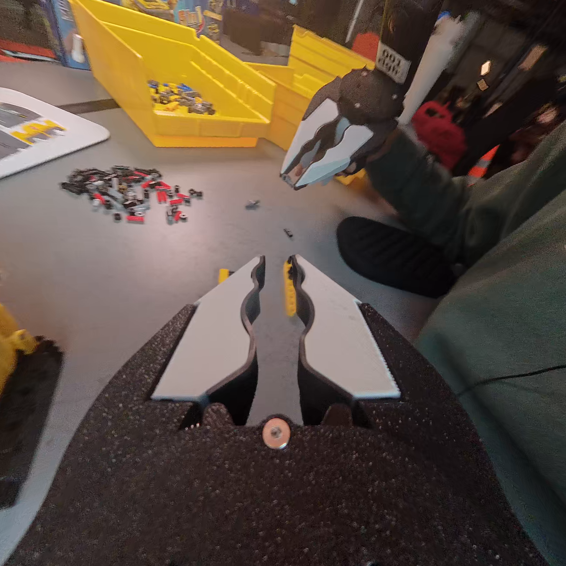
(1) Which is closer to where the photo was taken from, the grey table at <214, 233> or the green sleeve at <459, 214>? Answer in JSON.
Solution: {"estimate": "grey table"}
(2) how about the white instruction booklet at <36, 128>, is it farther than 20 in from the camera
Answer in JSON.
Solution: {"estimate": false}
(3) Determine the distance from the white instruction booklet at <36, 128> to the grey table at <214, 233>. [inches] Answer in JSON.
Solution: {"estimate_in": 9.7}
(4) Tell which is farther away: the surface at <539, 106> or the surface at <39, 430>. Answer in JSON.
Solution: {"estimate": "surface at <539, 106>"}
